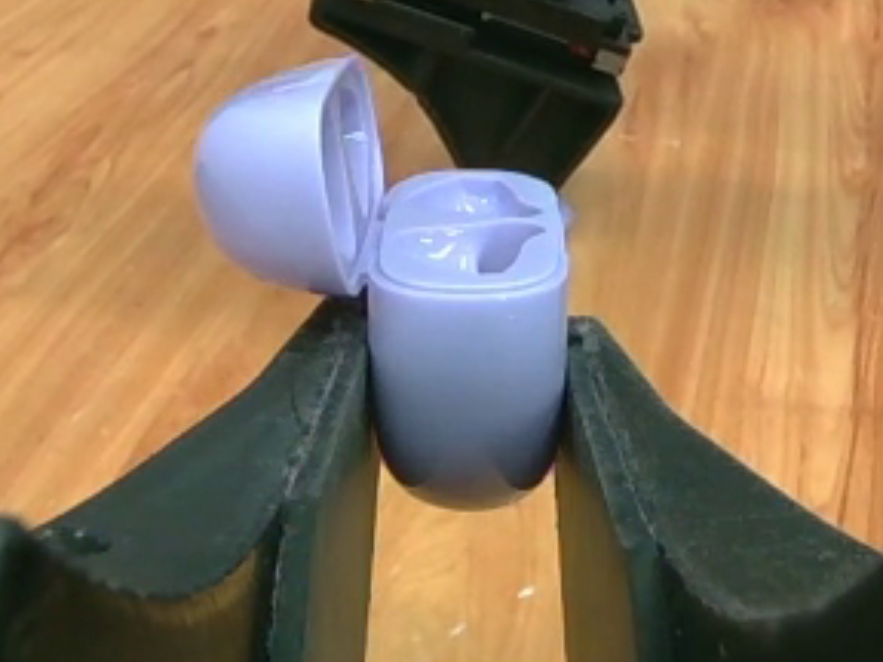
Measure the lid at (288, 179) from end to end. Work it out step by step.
Actual size ≈ 2.2 cm
Edge pixels: (288, 75), (288, 283)
Size in the image = 283 - 75 = 208 px
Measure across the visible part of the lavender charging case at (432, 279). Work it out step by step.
Actual size ≈ 4.6 cm
Edge pixels: (279, 78), (556, 441)
Size in the image = √((556 - 279)² + (441 - 78)²) = 457 px
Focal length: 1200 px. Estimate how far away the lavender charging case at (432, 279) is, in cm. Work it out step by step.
Distance = focal length × actual size / size in the image = 1200 × 4.6 / 457 = 12.1 cm
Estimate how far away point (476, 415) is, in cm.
11.4
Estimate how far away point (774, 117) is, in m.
0.493
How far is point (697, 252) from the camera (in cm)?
42.6
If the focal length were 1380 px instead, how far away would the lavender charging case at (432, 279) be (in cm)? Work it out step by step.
Distance = focal length × actual size / size in the image = 1380 × 4.6 / 457 = 13.9 cm
